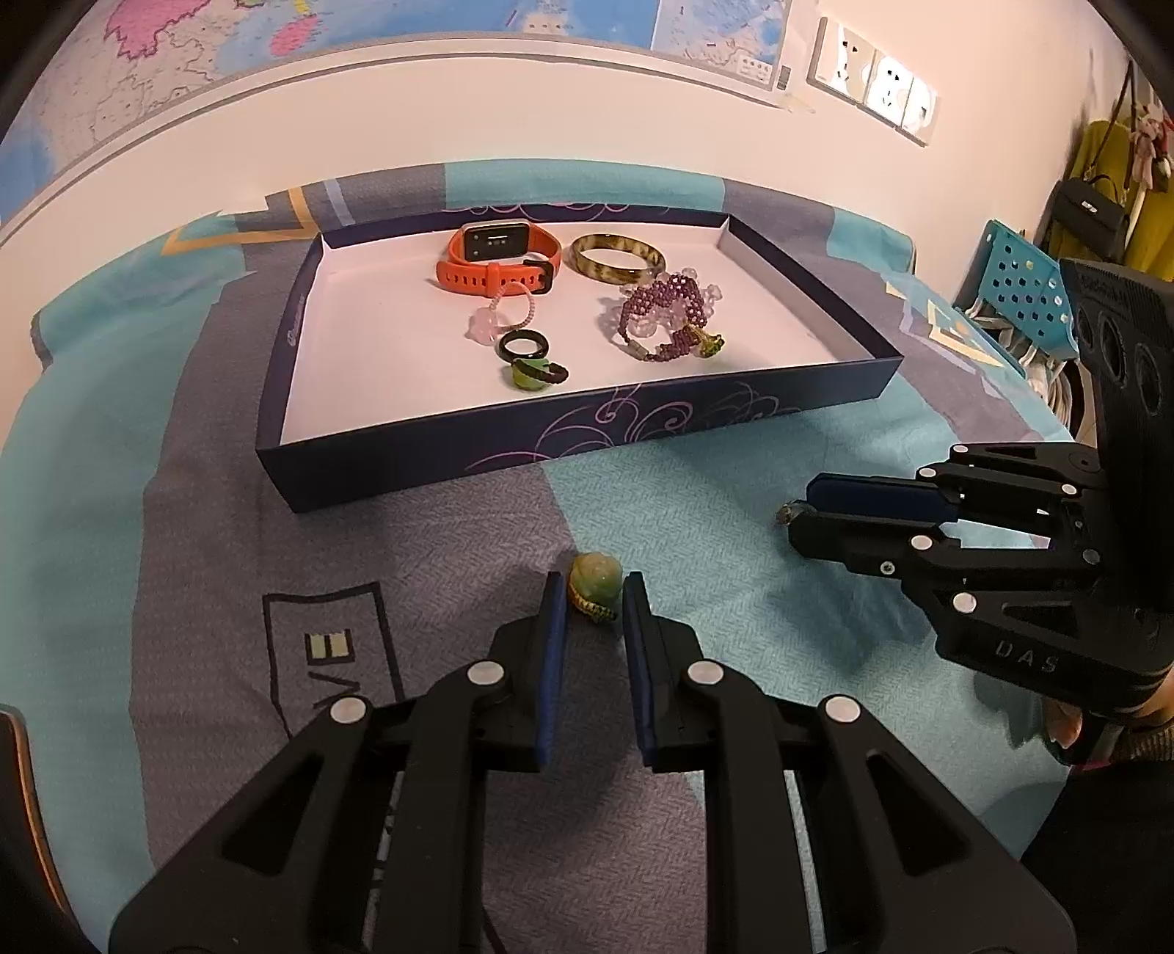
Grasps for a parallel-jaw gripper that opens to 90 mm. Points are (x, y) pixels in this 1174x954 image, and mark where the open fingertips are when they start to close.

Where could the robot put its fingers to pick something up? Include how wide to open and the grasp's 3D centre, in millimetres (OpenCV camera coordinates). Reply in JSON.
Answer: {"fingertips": [[539, 357], [541, 409]], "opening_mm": 33, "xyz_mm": [-21, -37, 180]}

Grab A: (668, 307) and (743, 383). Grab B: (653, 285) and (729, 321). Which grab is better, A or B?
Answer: B

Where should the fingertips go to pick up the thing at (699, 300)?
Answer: [[594, 302], [721, 321]]

